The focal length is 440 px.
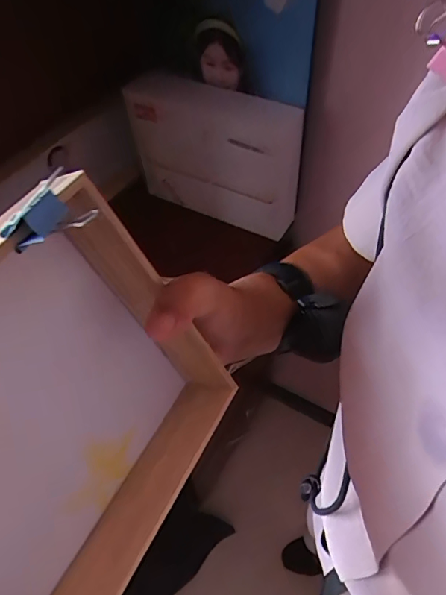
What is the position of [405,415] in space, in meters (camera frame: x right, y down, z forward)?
(0.089, 0.058, 0.214)

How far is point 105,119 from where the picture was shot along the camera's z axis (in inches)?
28.80

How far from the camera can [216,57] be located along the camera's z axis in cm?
66.6

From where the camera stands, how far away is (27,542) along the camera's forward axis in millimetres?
220

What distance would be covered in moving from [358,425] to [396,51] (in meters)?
0.614

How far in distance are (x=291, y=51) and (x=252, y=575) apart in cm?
121.2

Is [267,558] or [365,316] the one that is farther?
[267,558]

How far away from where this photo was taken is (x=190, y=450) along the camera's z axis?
0.871 feet

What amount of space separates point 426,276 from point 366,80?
0.548 metres

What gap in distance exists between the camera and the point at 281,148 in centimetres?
67.1

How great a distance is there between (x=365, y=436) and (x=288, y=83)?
537 mm

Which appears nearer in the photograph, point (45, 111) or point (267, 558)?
point (45, 111)

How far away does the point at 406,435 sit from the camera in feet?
0.702

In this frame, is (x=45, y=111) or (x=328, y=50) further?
(x=45, y=111)

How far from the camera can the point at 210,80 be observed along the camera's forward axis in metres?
0.702

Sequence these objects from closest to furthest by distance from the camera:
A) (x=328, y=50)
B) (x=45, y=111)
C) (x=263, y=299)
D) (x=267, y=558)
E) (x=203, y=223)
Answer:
(x=263, y=299)
(x=328, y=50)
(x=45, y=111)
(x=203, y=223)
(x=267, y=558)

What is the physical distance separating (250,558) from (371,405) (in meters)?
1.136

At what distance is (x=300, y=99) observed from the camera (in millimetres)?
636

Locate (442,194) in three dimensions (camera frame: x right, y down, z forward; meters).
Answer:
(0.114, -0.054, 0.227)

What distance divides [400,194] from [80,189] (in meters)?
0.167

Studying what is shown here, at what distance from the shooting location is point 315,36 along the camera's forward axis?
1.855ft

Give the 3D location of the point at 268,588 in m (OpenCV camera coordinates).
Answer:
(0.121, 0.771, 1.156)

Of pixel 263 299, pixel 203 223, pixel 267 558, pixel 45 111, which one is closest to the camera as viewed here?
pixel 263 299
